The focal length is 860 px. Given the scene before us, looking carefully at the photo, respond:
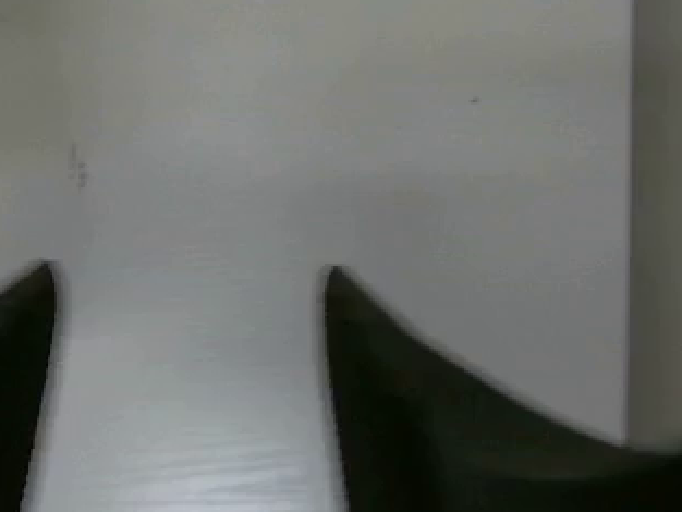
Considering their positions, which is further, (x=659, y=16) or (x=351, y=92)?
(x=659, y=16)

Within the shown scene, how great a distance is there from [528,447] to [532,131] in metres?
0.297

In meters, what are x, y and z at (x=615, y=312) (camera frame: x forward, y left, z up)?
(0.385, -0.115, -0.023)

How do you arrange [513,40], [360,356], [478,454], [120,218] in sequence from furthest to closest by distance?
[513,40] > [120,218] > [360,356] > [478,454]

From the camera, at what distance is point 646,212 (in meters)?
0.383

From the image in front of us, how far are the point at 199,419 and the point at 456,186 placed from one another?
13.8 cm

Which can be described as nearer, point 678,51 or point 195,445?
point 195,445

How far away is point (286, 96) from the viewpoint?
32.5 cm

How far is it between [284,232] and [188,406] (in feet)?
0.250

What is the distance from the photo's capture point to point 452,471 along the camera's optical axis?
6.9 cm

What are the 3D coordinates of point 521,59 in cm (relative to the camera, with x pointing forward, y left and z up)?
(35.5, -7.3, 8.0)

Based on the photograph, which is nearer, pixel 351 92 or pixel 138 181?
pixel 138 181

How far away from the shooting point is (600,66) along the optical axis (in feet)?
1.204

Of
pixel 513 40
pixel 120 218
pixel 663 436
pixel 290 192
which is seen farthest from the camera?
pixel 663 436

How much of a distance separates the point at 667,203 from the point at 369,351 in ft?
1.005

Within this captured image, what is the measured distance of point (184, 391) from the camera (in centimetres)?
32.9

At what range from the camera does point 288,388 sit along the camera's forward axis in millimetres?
342

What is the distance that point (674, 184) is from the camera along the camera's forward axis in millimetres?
382

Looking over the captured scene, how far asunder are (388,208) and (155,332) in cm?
10.4

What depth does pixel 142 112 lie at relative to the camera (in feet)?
1.012

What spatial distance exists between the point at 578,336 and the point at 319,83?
0.509 ft

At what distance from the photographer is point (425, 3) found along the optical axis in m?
0.339

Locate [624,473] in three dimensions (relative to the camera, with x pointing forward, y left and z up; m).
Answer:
(0.045, -0.014, -0.010)
